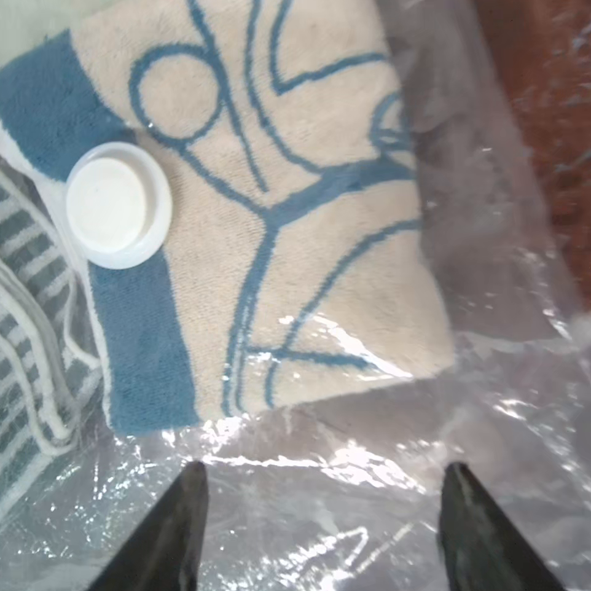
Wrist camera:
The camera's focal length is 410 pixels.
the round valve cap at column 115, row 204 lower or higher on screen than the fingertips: Higher.
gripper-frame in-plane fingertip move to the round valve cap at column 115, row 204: 8.0 cm left, 3.0 cm up.
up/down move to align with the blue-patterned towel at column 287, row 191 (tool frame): 3.4 cm up.
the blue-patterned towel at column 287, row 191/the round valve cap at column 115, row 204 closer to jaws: The blue-patterned towel.
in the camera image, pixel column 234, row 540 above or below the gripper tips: Below.
